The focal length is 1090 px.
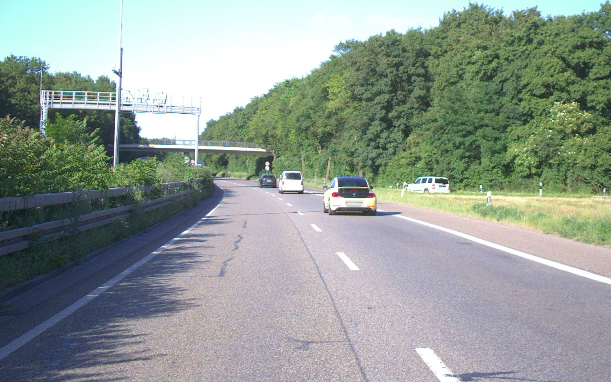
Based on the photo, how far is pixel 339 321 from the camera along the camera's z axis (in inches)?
449

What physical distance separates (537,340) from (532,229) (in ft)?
68.7

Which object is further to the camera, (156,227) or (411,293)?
(156,227)

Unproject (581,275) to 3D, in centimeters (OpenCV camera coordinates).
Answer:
(443, 139, 1736)

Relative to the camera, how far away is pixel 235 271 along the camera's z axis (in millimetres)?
17299

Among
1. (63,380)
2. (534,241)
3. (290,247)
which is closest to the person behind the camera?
(63,380)

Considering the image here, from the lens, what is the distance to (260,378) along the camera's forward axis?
8.36m

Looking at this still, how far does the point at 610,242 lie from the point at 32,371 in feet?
60.9

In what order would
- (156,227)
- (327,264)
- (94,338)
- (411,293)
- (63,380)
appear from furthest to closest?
(156,227) → (327,264) → (411,293) → (94,338) → (63,380)

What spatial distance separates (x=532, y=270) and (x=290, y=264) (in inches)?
162

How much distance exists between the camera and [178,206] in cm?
3793

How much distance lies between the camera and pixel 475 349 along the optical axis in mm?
9809

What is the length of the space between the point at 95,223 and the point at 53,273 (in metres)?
5.23

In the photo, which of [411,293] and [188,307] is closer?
[188,307]

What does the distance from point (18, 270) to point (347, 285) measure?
176 inches

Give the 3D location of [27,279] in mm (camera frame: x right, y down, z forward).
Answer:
(-3586, 1183, 14158)

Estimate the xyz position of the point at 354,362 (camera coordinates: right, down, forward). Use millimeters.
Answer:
(424, 1434, 8993)

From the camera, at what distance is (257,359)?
912 cm

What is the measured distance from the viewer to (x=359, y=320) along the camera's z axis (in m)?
11.5

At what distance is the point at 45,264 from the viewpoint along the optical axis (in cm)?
1561

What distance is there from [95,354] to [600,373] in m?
4.17

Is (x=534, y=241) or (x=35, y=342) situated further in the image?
(x=534, y=241)

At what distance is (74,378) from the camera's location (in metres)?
8.18
